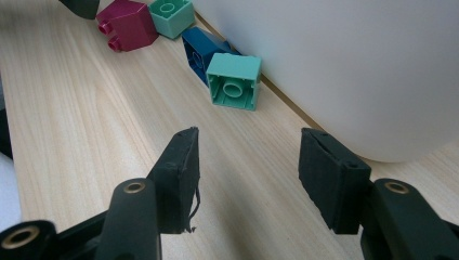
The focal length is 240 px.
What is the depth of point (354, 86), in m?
0.11
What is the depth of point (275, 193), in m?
0.13
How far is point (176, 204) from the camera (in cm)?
7.2
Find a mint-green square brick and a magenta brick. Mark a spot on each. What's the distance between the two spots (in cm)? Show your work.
Mint-green square brick: pixel (233, 72), depth ~ 14.3 cm
Magenta brick: pixel (127, 25), depth ~ 19.2 cm
Difference in the image plane ~ 10.0 cm
Depth difference = 19.2 - 14.3 = 4.9 cm
Total distance = sqrt(difference in the image plane**2 + depth difference**2) = sqrt(10.0**2 + 4.9**2) = 11.1 cm
